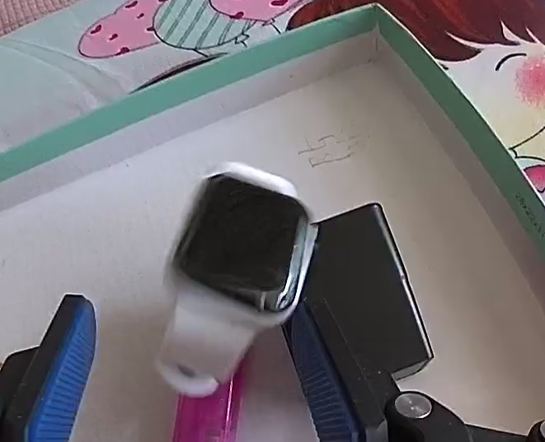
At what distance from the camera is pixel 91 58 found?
267 mm

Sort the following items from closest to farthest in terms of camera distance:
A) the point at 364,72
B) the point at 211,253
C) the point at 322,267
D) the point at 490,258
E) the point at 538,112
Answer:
the point at 211,253, the point at 322,267, the point at 490,258, the point at 538,112, the point at 364,72

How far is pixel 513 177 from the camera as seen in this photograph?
159 mm

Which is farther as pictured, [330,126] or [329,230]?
[330,126]

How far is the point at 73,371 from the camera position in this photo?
0.322ft

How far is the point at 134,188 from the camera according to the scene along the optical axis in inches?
8.32

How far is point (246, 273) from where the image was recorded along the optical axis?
0.103 meters

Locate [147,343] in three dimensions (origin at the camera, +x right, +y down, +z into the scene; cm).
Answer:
(-4.4, 4.5, 17.7)

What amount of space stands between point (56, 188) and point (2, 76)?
0.401 ft

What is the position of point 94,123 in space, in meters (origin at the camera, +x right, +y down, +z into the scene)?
(-0.075, -0.041, 0.202)

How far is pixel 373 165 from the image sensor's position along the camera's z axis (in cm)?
19.8

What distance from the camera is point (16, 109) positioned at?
25.6cm

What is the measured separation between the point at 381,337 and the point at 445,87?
0.100 meters

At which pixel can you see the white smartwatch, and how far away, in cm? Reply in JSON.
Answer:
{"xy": [241, 262], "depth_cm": 10.5}

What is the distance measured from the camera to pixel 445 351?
0.159m

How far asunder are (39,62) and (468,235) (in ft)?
0.843

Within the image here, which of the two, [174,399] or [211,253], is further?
[174,399]

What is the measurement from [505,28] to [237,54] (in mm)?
134
